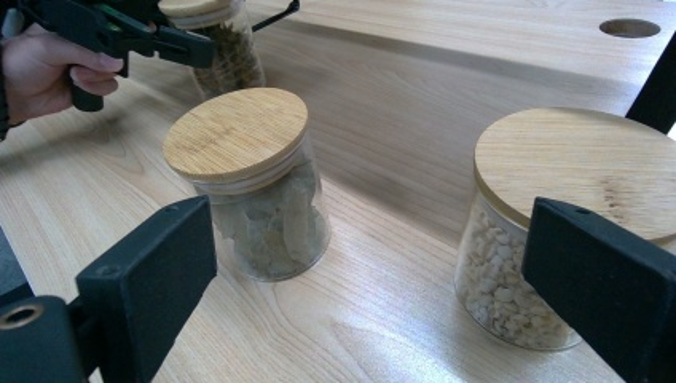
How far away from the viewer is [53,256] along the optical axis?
0.235 meters

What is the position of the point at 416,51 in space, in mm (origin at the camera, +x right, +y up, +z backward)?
(86, 150, -373)

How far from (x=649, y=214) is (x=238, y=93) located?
173mm

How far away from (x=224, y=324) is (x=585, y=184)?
0.566 ft

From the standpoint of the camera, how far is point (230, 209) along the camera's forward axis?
0.155 m

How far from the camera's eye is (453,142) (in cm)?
25.9

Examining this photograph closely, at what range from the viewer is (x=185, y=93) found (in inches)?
15.02

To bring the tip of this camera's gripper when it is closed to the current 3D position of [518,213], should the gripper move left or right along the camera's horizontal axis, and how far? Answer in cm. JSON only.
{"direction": "right", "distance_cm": 4.7}

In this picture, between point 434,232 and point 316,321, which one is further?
point 434,232

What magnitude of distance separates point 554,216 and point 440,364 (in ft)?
0.338

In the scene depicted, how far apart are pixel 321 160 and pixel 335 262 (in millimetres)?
94

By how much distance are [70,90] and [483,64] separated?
1.279ft

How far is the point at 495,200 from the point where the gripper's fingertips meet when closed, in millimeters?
43

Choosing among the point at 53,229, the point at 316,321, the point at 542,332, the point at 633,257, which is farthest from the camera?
the point at 53,229

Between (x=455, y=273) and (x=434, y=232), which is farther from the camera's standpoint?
(x=434, y=232)

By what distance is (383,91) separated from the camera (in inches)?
12.77

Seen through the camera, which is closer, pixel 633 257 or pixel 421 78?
pixel 633 257

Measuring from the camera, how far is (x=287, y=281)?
0.640 feet

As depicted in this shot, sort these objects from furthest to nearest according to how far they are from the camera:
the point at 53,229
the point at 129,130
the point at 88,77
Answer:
the point at 129,130, the point at 88,77, the point at 53,229

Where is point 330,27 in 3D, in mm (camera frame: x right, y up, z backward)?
(-8, 216, -458)

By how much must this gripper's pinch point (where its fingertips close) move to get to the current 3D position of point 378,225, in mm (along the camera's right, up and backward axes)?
(17, -15, -102)

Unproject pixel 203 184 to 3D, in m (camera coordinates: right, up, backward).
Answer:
(-0.055, 0.003, -0.142)

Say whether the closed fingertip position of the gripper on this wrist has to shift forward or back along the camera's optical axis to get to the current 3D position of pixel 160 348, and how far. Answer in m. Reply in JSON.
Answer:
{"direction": "back", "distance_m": 0.045}

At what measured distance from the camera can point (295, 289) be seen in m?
0.190

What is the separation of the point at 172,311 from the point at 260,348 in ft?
0.367

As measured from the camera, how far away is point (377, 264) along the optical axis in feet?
0.639

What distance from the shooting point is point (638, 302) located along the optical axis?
2.45 inches
